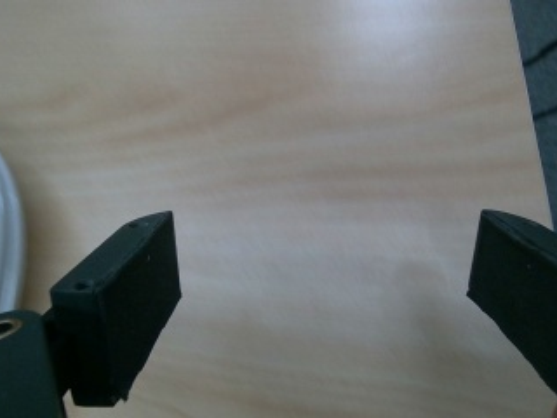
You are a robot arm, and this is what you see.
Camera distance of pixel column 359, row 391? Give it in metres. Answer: 0.113 metres
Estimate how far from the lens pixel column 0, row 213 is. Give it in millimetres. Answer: 131 millimetres
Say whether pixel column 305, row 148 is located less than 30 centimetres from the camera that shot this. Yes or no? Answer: yes
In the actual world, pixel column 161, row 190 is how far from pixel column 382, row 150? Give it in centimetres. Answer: 9.0 centimetres
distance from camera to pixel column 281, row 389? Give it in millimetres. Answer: 117 millimetres
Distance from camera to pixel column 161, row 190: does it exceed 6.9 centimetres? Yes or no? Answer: yes
